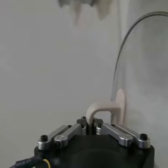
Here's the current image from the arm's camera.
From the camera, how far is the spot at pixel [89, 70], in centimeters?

64.2cm

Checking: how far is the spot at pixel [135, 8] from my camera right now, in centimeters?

46.4cm

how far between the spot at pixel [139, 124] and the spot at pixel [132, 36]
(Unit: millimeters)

300mm

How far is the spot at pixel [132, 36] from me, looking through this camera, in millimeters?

509mm

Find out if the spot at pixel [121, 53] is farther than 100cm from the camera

no

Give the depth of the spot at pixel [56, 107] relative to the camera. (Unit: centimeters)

65.6cm

